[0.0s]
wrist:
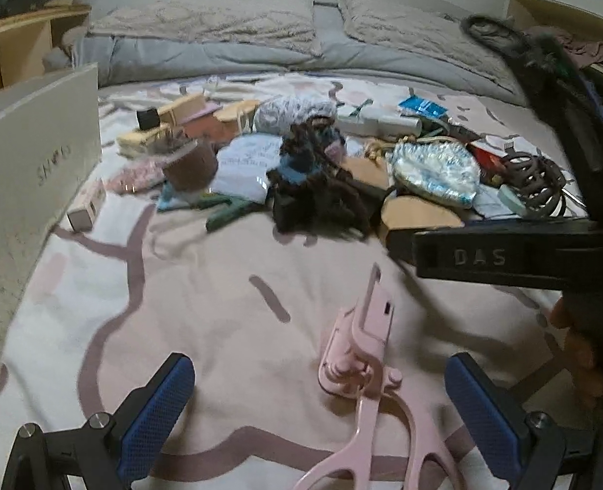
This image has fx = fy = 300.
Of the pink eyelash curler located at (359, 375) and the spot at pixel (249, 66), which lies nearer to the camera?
The closer one is the pink eyelash curler located at (359, 375).
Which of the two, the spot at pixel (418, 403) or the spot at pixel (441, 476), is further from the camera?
The spot at pixel (418, 403) sits farther back.
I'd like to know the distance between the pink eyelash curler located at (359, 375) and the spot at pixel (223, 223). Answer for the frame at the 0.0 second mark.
That's roughly 136 millimeters.
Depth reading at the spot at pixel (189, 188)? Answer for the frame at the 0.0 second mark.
About 212 millimeters.
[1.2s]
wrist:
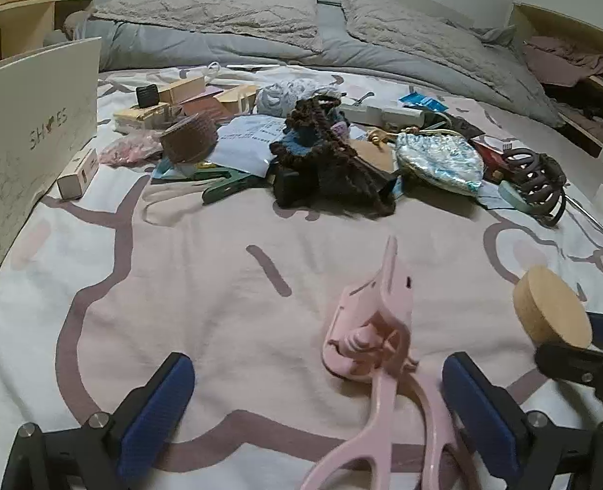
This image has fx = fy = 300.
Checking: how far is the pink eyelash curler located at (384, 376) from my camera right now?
98 millimeters from the camera.
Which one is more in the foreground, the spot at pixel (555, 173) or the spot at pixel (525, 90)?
Looks like the spot at pixel (555, 173).
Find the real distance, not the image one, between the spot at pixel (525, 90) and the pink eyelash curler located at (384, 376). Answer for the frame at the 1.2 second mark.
Roughly 1396 millimeters in a straight line.
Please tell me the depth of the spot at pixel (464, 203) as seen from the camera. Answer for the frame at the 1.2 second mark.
Depth: 229 millimeters.
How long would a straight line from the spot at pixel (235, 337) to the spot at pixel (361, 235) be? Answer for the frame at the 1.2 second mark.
roughly 93 millimeters
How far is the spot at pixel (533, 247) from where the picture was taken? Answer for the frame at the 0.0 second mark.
About 75 millimeters.
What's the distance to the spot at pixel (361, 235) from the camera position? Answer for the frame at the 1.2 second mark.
172 millimeters from the camera.
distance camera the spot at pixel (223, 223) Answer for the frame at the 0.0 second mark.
Approximately 201 millimeters.
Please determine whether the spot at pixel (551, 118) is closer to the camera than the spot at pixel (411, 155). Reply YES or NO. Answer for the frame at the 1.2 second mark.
NO
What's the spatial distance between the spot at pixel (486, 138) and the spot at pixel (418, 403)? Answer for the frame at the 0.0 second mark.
Estimated: 500 millimeters.
